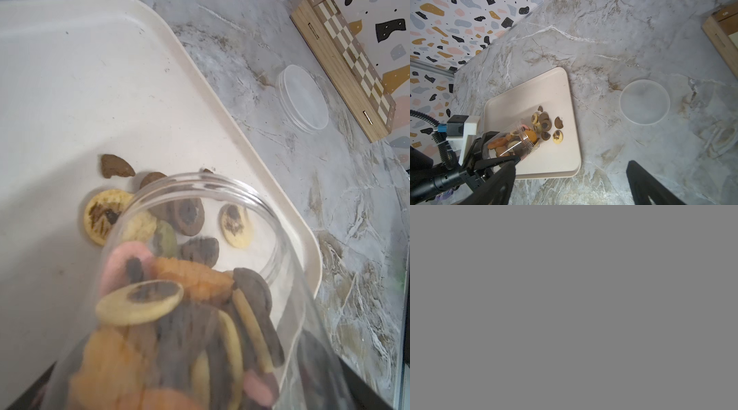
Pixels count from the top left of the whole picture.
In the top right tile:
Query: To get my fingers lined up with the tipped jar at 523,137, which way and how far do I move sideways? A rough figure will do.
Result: 5 inches to the left.
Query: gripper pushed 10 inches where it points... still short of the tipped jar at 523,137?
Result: No.
